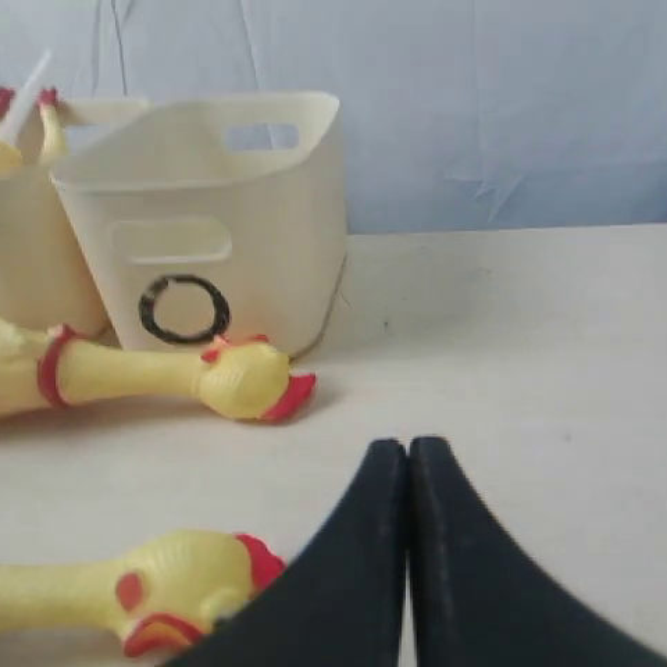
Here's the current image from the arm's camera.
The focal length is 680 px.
> Is the smaller chicken located at (164, 594) at a distance of less than 40 centimetres from the tips of the gripper fingers? Return a boolean.
True
